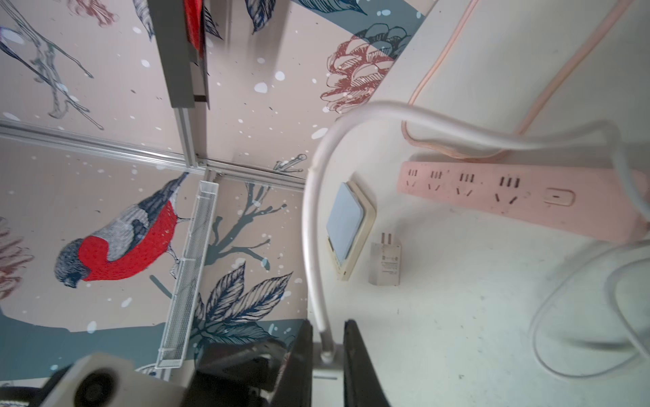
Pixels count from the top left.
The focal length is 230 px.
How much distance separates the camera from the point at <283, 233>?
84.9 cm
How much distance separates the camera from the point at <84, 349>?
54.4 cm
How much distance separates the camera from the point at <82, 322>?
55.8 cm
How much distance separates the camera from the point at <280, 138>?
72.7 cm
How much distance separates the camera from the point at <208, 369>?
18.5 cm
How much distance separates the camera from the point at <593, 293>?
16.7 cm
For this image, determine the depth of the point at <375, 224>.
43.5 cm
